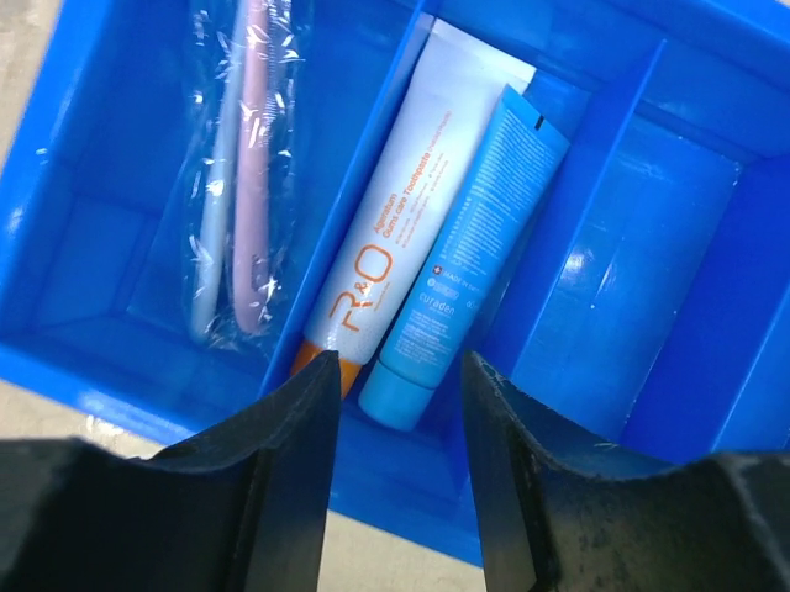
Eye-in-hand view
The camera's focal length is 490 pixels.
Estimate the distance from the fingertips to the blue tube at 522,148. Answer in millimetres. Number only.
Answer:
116
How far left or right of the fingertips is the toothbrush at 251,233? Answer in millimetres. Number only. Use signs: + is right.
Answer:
-59
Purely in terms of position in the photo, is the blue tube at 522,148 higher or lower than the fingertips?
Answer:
higher
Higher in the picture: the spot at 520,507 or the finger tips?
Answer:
the finger tips
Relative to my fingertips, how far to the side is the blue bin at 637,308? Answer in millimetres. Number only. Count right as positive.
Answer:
114
